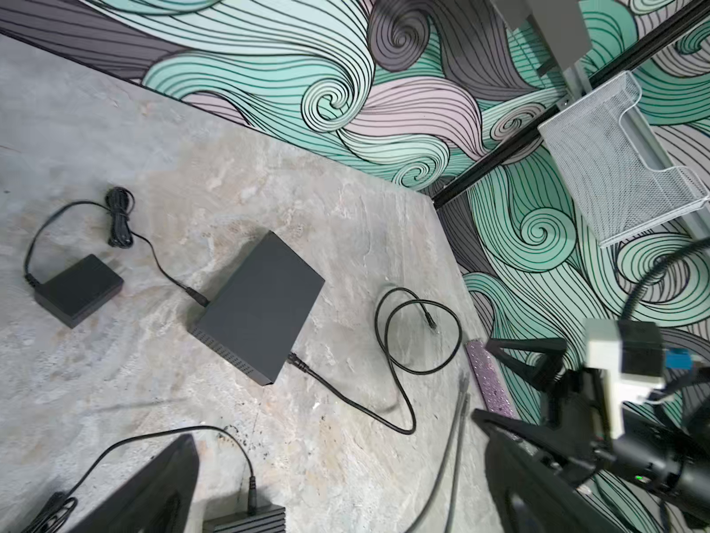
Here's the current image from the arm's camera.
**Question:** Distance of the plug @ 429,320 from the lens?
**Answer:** about 599 mm

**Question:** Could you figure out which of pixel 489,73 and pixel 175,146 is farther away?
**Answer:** pixel 489,73

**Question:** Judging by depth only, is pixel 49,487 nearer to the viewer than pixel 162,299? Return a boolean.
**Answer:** true

